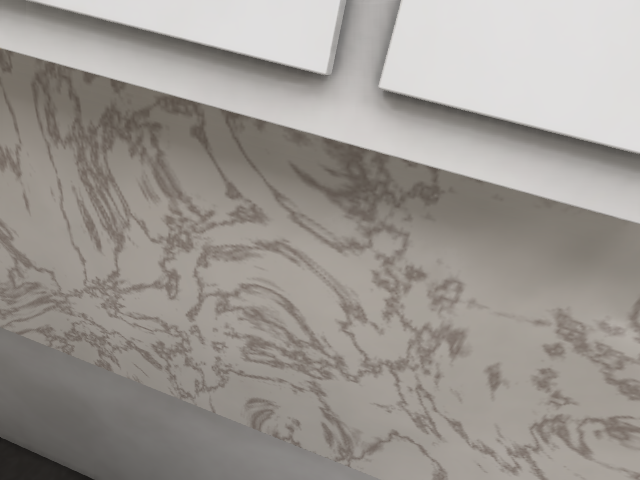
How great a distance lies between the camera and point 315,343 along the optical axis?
0.719 metres

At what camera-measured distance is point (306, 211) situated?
1.944 ft

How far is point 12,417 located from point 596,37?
2.064m

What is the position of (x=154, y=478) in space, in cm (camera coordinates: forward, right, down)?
(134.2, -63.6, 91.7)

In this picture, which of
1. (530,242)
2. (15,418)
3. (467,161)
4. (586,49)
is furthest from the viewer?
(15,418)

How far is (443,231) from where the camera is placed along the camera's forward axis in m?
0.546

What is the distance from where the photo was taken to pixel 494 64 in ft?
0.761

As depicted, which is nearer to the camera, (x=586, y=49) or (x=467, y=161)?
(x=586, y=49)

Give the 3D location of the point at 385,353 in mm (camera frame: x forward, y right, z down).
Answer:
(683, 128, 222)

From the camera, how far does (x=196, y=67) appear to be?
0.306 m

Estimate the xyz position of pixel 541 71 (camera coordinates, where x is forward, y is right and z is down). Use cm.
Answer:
(22.7, 14.4, -11.0)

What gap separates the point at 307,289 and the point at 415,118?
0.441 meters

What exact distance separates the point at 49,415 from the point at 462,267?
161.3 cm

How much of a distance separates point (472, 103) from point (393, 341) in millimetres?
511

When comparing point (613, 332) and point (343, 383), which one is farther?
point (343, 383)

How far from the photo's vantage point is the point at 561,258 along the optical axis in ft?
1.699

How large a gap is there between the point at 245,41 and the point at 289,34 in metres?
0.036

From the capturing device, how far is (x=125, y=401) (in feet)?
3.781

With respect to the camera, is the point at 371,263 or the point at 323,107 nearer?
the point at 323,107

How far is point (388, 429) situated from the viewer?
2.543 ft

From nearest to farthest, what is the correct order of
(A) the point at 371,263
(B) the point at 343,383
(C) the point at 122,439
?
(A) the point at 371,263 → (B) the point at 343,383 → (C) the point at 122,439

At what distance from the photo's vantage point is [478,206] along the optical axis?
516 mm

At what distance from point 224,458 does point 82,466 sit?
788 mm
